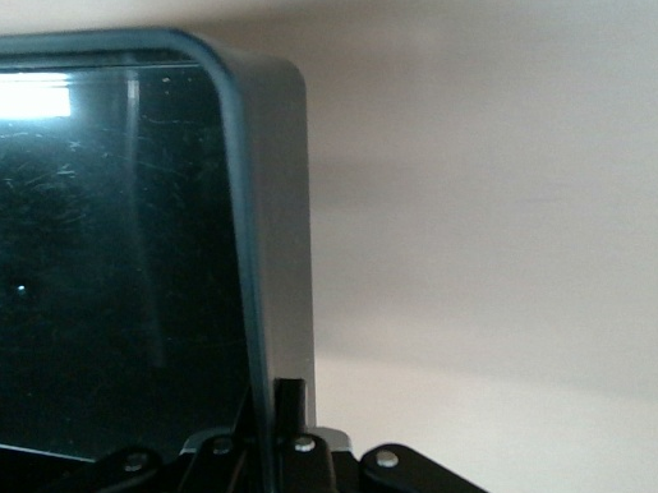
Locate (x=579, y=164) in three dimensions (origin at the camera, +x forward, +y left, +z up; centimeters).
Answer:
(29.5, -14.8, 4.9)

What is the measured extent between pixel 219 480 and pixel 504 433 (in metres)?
0.369

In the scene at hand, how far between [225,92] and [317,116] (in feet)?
0.724

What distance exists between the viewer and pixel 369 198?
341 mm

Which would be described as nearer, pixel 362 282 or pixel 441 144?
pixel 441 144

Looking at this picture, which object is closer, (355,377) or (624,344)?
(624,344)

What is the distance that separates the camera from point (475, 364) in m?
0.389

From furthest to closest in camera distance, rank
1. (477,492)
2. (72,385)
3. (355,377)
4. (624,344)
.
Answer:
(355,377) > (624,344) > (72,385) > (477,492)

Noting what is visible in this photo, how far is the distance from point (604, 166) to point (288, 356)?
236 mm

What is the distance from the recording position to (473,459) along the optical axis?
1.464ft

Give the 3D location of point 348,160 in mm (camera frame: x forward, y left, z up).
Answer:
(331, -13, 58)

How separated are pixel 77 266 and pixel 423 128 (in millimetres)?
215

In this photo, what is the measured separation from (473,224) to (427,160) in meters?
0.054

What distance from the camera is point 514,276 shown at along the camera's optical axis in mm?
343

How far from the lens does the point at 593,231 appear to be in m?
0.313

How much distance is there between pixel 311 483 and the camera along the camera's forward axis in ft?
0.329

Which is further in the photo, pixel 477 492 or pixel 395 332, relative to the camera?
pixel 395 332

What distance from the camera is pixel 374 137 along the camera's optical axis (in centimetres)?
31.8

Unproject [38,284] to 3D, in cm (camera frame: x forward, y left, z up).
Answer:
(26.1, 15.7, -2.0)

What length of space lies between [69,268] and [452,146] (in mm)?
232

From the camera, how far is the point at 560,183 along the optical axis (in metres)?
0.303

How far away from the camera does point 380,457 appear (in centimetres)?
11.2

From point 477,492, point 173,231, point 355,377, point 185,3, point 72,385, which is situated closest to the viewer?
point 477,492
